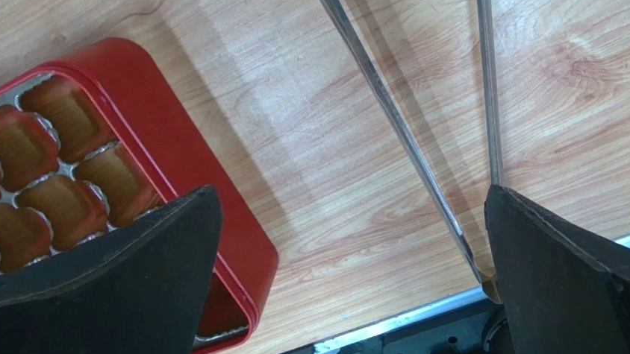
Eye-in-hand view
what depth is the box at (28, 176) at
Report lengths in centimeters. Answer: 27.8 cm
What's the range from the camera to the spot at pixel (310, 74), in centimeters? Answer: 26.8 cm
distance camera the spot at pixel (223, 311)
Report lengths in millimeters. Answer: 296 mm
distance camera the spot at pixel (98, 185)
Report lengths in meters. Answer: 0.278 m
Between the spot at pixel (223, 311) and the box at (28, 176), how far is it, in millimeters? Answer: 133 mm
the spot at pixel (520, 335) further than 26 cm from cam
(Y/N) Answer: N
